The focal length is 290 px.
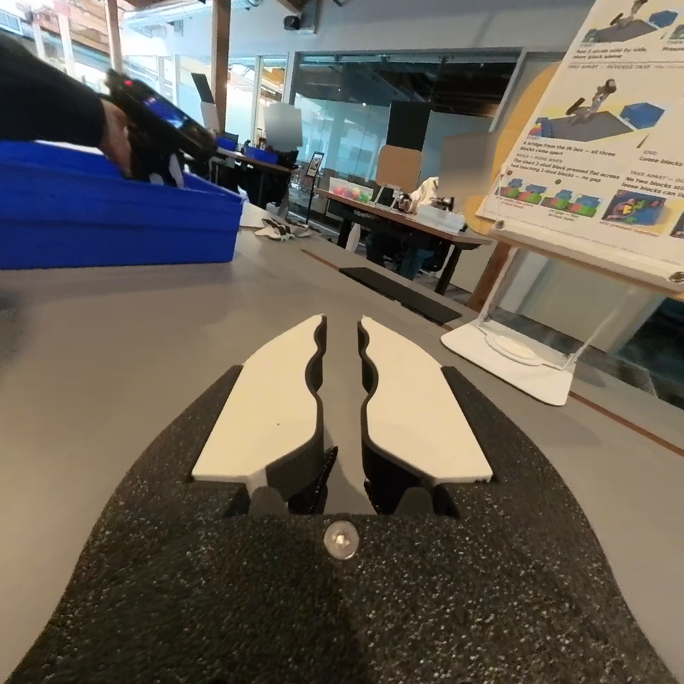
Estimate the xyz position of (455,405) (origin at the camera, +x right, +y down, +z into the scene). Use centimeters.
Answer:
(3.1, 1.8, 7.9)

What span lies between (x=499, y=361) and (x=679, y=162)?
282mm

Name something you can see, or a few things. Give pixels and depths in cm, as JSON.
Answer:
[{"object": "bin", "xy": [111, 229], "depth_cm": 33.7}, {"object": "grey table", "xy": [129, 333], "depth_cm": 26.2}, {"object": "white stand", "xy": [524, 360], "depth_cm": 41.7}]

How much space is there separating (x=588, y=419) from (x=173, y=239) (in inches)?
22.52

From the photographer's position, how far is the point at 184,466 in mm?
64

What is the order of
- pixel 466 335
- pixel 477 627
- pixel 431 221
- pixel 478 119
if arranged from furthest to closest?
pixel 478 119
pixel 431 221
pixel 466 335
pixel 477 627

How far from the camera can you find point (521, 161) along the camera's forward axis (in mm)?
402

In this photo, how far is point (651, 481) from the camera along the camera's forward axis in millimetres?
268

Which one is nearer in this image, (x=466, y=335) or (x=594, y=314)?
(x=466, y=335)

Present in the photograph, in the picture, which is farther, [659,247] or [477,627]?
[659,247]

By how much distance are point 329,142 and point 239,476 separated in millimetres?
5910

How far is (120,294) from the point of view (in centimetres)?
31.2

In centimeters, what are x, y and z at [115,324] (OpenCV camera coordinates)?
(-21.1, -1.6, 26.7)

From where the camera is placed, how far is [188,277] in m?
0.391

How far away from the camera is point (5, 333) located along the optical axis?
0.731 ft

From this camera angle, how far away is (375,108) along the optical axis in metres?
4.220

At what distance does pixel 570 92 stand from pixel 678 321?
12.106 ft

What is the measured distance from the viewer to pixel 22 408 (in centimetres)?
17.6
